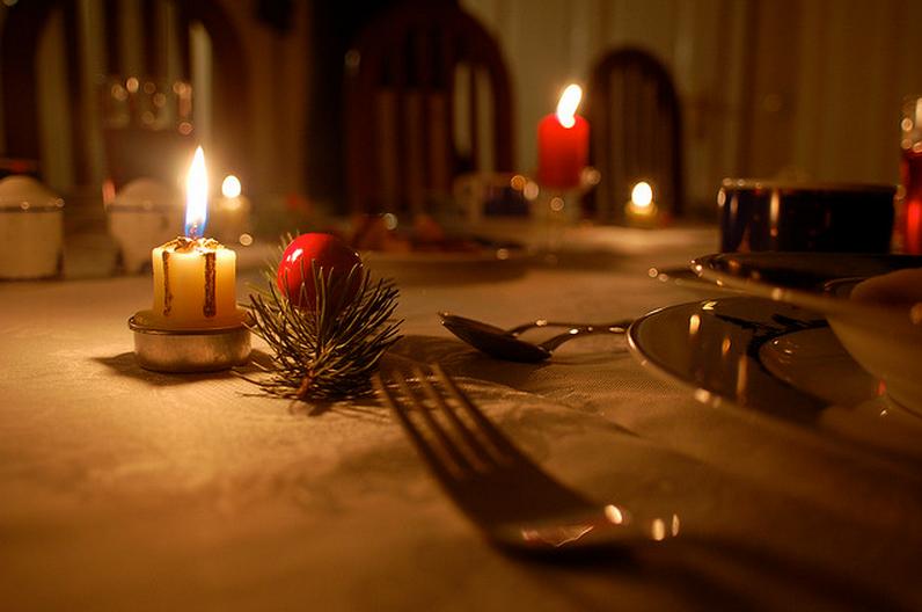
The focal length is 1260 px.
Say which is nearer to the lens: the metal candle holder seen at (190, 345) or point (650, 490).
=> point (650, 490)
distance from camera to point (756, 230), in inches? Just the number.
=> 24.6
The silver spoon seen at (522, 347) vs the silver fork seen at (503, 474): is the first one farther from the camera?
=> Yes.
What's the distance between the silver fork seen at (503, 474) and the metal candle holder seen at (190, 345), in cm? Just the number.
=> 14.0
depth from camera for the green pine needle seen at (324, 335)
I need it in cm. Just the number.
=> 41.4
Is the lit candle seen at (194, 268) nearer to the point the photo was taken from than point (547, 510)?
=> No.
